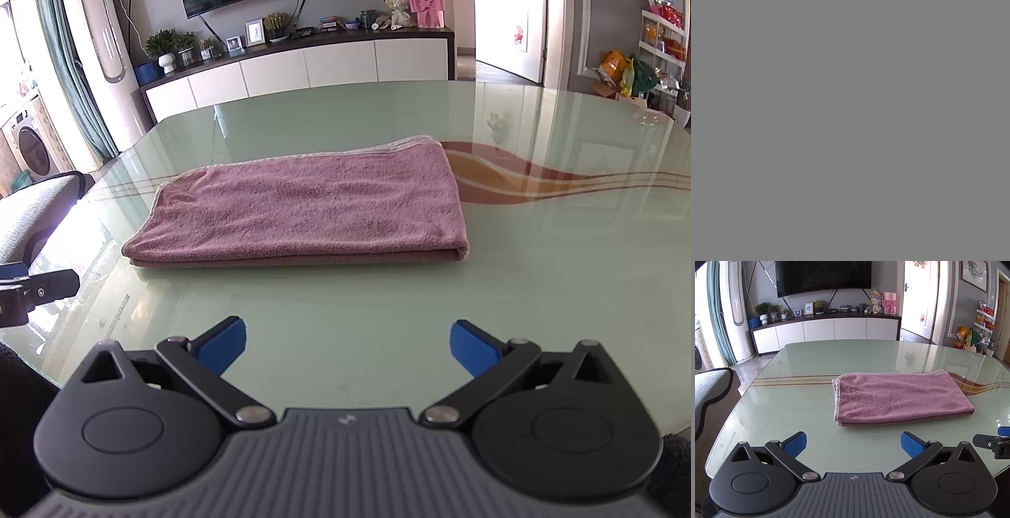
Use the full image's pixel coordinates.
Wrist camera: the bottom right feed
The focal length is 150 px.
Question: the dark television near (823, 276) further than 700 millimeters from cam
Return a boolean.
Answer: True

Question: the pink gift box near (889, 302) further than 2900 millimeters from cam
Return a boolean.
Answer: False

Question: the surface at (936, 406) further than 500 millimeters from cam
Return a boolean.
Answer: False

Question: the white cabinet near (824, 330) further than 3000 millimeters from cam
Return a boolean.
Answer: False

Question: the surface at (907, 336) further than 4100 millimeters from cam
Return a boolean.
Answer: False

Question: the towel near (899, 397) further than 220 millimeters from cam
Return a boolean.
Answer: True

